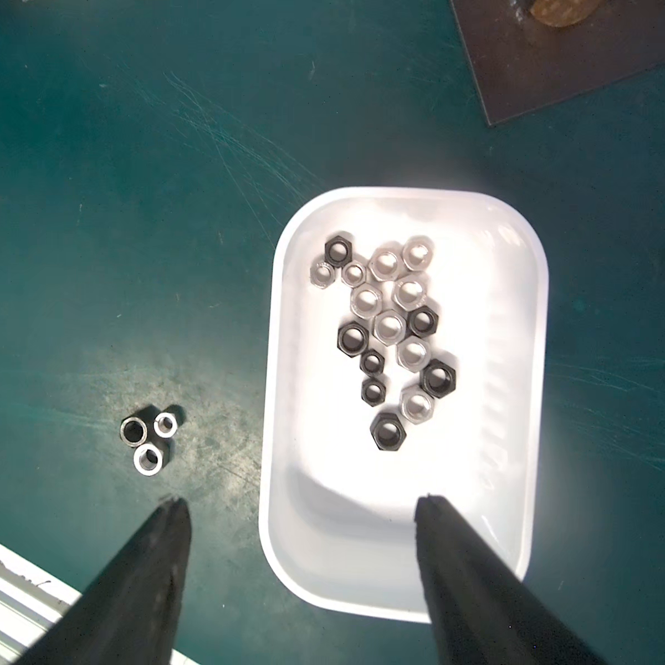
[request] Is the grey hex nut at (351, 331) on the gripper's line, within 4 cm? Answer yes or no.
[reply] No
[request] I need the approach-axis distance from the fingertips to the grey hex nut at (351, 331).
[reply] 19.5 cm or so.
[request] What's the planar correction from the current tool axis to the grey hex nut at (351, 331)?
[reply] Go 4.4 cm to the right and 4.6 cm down.
